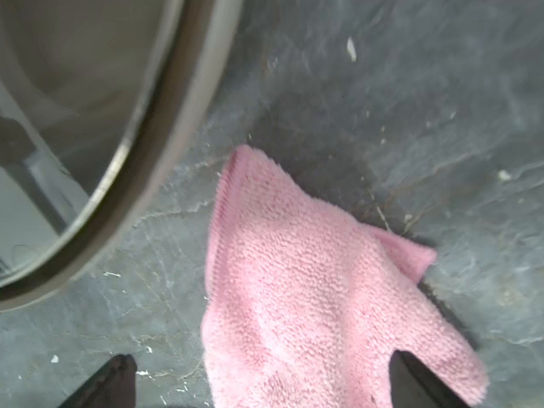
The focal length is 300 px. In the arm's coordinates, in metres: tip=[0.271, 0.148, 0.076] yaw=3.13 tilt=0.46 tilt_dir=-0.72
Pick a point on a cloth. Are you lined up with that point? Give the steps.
Cloth: at (306, 279)
Going straight down, the gripper lands at: (296, 308)
Gap right in the picture ≈ 0.003 m
Gap up in the picture ≈ 0.011 m
Picture right, in the arm's axes = (cos(yaw), sin(yaw)) = (cos(3.13), sin(3.13)) = (-1.000, 0.012)
Picture up, in the arm's axes = (-sin(yaw), cos(yaw)) = (-0.012, -1.000)
Move = gap right * picture right + gap up * picture up = 0.003 * (-1.000, 0.012) + 0.011 * (-0.012, -1.000) = (-0.003, -0.011) m
Goal = tip + move = (0.271, 0.148) + (-0.003, -0.011) = (0.268, 0.137) m
Distance to move = sqrt((-0.003)^2 + (-0.011)^2) = 0.011 m
Lined up (within 0.02 m)? 0.011 < 0.02, so yes
